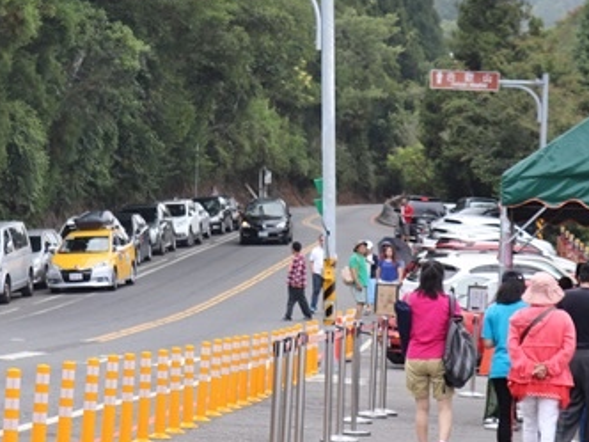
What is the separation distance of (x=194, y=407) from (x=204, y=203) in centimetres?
5382

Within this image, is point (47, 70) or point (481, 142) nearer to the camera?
point (47, 70)

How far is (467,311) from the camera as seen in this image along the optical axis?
81.9ft

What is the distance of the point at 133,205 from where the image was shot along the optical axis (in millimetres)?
64632

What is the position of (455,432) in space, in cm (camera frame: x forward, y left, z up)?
(2035, -175, -231)

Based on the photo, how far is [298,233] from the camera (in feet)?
254

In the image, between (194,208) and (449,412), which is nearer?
(449,412)

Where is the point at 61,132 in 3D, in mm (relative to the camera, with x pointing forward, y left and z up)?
(61852, 7842, 2978)

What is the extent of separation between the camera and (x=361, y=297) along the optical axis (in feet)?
123

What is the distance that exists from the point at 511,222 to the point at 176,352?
15.3 ft

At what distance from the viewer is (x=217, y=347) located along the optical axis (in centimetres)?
2305

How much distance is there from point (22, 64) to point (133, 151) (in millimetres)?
16479

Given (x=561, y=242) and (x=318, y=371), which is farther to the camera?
(x=561, y=242)

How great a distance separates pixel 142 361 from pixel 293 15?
58.3m

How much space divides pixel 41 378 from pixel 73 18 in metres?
41.8

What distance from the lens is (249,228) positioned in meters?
67.6

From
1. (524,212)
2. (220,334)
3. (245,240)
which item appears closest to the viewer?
(524,212)

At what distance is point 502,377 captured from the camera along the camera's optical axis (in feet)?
56.0

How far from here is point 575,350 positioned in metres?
16.2

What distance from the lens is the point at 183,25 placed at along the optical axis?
224 ft

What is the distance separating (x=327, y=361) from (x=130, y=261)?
35.1m

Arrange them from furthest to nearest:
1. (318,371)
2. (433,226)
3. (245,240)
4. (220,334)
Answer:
(245,240) → (433,226) → (220,334) → (318,371)

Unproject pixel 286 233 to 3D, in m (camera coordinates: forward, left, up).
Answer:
(68.60, 0.30, -0.46)
